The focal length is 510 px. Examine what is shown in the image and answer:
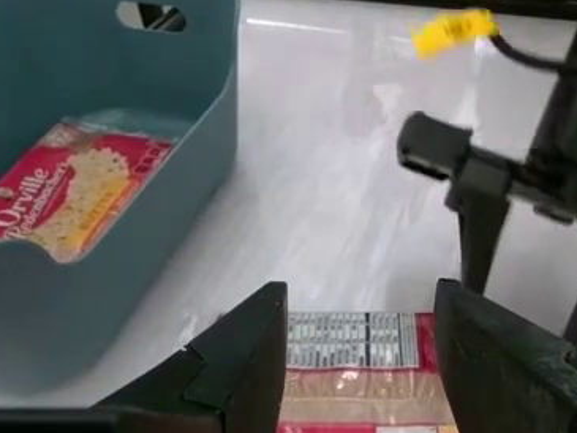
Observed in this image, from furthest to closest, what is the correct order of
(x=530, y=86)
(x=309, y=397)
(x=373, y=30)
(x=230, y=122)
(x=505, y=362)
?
(x=373, y=30)
(x=530, y=86)
(x=230, y=122)
(x=309, y=397)
(x=505, y=362)

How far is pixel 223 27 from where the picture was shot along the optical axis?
352 mm

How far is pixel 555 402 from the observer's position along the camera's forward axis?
0.059 metres

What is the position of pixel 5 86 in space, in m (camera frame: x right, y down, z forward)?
(-0.205, -0.095, 0.381)

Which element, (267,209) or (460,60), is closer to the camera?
(267,209)

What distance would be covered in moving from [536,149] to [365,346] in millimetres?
135

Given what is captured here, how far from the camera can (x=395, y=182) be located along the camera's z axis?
36.9 cm

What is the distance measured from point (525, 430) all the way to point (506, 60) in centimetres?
47.4

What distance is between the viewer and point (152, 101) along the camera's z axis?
0.421m

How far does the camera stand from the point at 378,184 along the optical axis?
370 millimetres

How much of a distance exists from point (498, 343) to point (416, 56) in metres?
0.463

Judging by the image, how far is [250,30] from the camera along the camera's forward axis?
55.7 cm

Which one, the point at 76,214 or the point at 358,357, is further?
the point at 76,214

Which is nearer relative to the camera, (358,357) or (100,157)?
(358,357)

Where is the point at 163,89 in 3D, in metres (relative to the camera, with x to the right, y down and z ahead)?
(-0.098, -0.100, 0.408)

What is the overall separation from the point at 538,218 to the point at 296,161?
0.581 feet

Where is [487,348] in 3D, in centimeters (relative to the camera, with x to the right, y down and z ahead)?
(3.1, 2.0, 7.7)

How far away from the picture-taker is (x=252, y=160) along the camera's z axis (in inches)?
15.79

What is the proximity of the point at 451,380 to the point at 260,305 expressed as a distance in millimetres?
38

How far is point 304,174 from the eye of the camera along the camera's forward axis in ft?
1.259

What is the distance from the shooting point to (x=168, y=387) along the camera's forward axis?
64 mm

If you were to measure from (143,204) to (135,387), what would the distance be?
0.704 ft

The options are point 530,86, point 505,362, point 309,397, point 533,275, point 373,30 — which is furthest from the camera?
point 373,30
